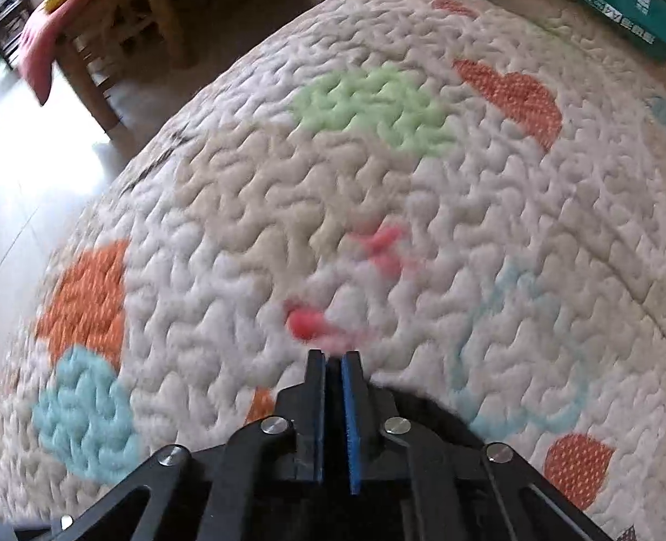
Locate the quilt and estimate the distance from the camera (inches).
column 442, row 202, 6.8 inches
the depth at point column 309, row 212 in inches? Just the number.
6.6
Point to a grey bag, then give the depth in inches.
not visible
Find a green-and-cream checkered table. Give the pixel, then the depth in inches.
green-and-cream checkered table not found
